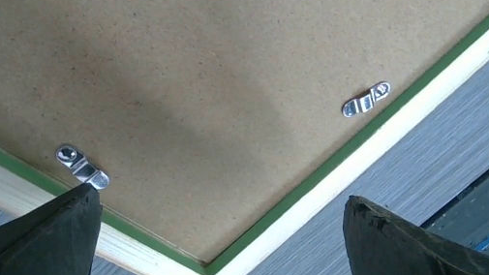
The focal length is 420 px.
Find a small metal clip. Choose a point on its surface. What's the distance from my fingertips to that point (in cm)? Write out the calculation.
Where the fingertips would meet: at (222, 200), depth ≈ 14.9 cm
Small metal clip: at (358, 105), depth ≈ 17.6 cm
Forward = object depth − fingertip depth = 17.6 − 14.9 = 2.7 cm
Right of the fingertips ≈ 5.7 cm
Down from the fingertips ≈ -3.7 cm
Distance = √(forward² + right² + down²) = √(2.7² + 5.7² + (-3.7)²) = 7.3 cm
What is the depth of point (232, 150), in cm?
16.9
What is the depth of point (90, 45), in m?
0.132
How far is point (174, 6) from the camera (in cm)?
13.4
